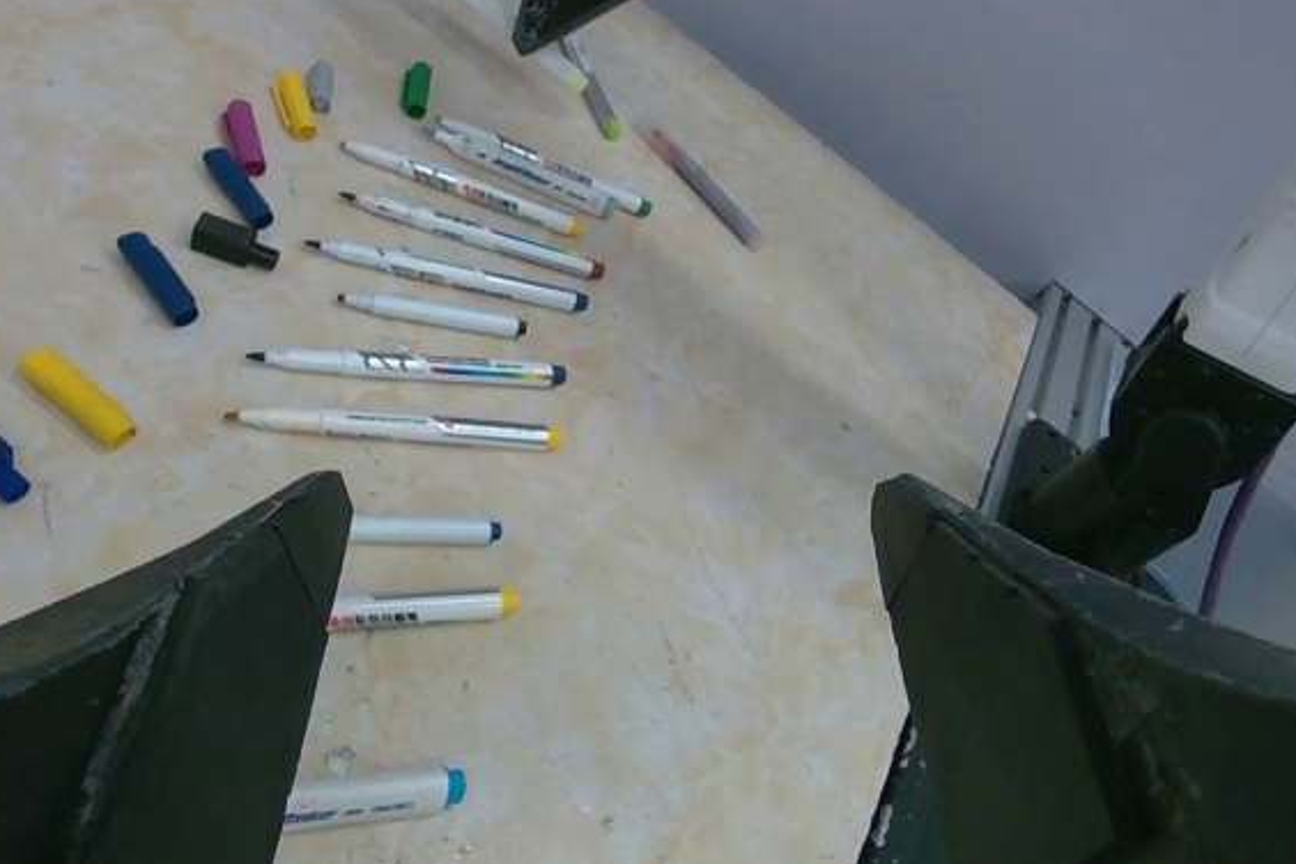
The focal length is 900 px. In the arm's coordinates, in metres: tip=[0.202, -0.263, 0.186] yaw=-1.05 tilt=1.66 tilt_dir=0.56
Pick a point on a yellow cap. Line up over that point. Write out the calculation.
Yellow cap: pixel (47, 368)
Going straight down, the gripper lands at: (375, 834)
Error right in the picture ≈ -0.140 m
Error up in the picture ≈ 0.118 m
Picture right, in the arm's axes = (cos(yaw), sin(yaw)) = (cos(-1.05), sin(-1.05)) = (0.498, -0.867)
Picture up, in the arm's axes = (-sin(yaw), cos(yaw)) = (0.867, 0.498)
Move = error right * picture right + error up * picture up = -0.140 * (0.498, -0.867) + 0.118 * (0.867, 0.498) = (0.033, 0.180) m
Goal = tip + move = (0.202, -0.263) + (0.033, 0.180) = (0.235, -0.083) m
Distance to move = sqrt(0.033^2 + 0.180^2) = 0.183 m
Lined up before moving (within 0.02 m)? 0.183 >= 0.02, so no
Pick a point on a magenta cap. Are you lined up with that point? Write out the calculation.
Magenta cap: pixel (240, 127)
Going straight down, the gripper lands at: (375, 834)
Error right in the picture ≈ -0.126 m
Error up in the picture ≈ 0.280 m
Picture right, in the arm's axes = (cos(yaw), sin(yaw)) = (cos(-1.05), sin(-1.05)) = (0.498, -0.867)
Picture up, in the arm's axes = (-sin(yaw), cos(yaw)) = (0.867, 0.498)
Move = error right * picture right + error up * picture up = -0.126 * (0.498, -0.867) + 0.280 * (0.867, 0.498) = (0.180, 0.249) m
Goal = tip + move = (0.202, -0.263) + (0.180, 0.249) = (0.382, -0.014) m
Distance to move = sqrt(0.180^2 + 0.249^2) = 0.307 m
Lined up (within 0.02 m)? 0.307 >= 0.02, so no
